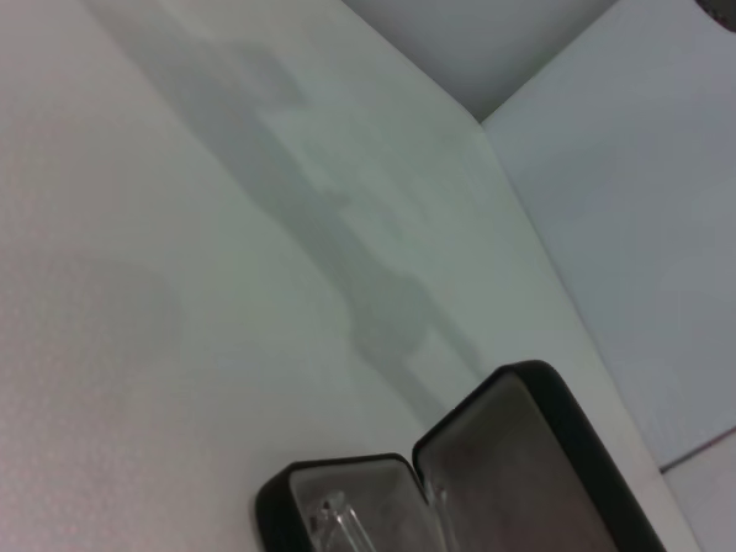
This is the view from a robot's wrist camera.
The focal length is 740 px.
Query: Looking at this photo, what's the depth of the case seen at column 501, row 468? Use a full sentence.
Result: Along the camera's viewing axis, the case seen at column 501, row 468 is 23.0 centimeters out.
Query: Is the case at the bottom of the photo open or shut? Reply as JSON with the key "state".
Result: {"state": "open"}
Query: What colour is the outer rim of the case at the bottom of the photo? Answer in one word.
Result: Black
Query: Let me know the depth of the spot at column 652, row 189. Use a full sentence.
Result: Looking through the camera, the spot at column 652, row 189 is about 56.8 centimeters away.
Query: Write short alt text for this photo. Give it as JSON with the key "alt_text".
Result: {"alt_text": "A dark-rimmed case with a clear item inside, on a pale surface crossed by a soft shadow, next to a pale wall"}
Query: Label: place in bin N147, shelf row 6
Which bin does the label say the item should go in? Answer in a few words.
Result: Bin N147
